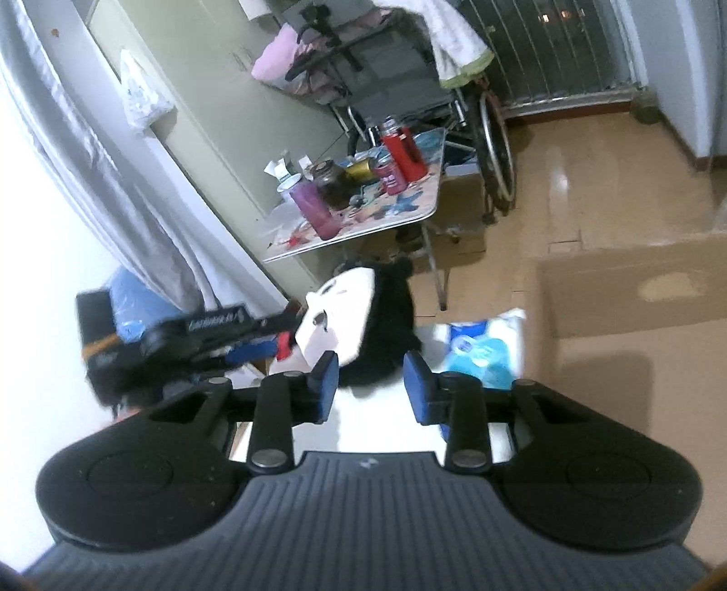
| closer one (the point at (383, 187), the point at (346, 246)) | the point at (383, 187) |
| the point at (91, 234) or the point at (390, 306) in front | the point at (390, 306) |
| Euclidean the point at (448, 63)–the point at (91, 234) | 1.40 m |
| camera depth of the point at (173, 72) | 0.91 m |
| the point at (294, 100) distance from lens | 1.40 m |
